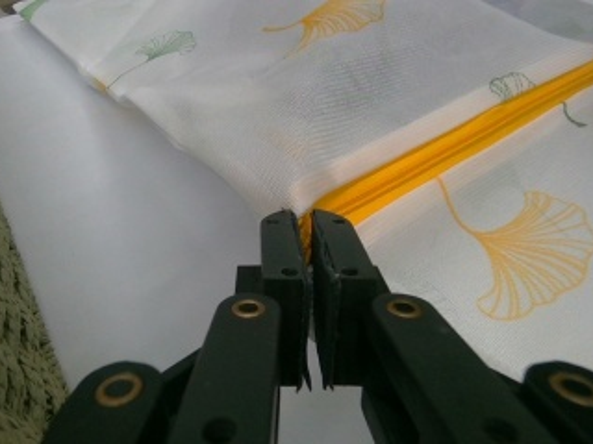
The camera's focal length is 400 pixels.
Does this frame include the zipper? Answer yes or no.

Yes

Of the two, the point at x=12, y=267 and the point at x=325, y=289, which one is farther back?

The point at x=12, y=267

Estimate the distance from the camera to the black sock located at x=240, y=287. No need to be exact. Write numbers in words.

Not in view

